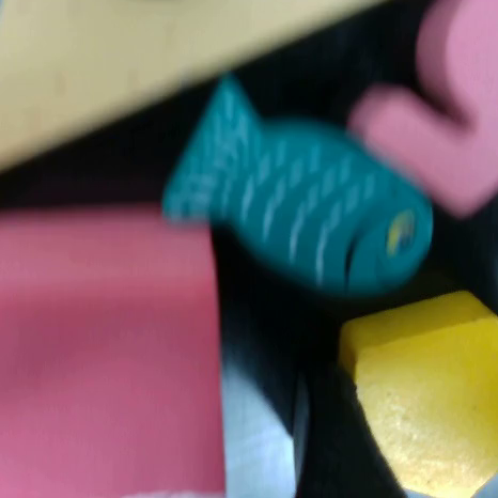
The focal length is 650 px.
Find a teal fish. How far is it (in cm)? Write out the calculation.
Location: (307, 215)
Opposite edges: (189, 141), (423, 258)
Apparent span = √((423 − 189)² + (258 − 141)²) = 262 px
Real span ≈ 4.1 cm
Depth = focal length × real span / apparent span = 650 × 4.1 / 262 = 10.2 cm
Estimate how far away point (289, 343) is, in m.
0.117
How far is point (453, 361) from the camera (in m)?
0.109
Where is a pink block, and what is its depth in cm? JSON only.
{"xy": [71, 347], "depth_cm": 8.1}
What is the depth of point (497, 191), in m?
0.110
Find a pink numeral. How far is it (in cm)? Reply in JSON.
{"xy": [467, 114], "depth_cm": 10.1}
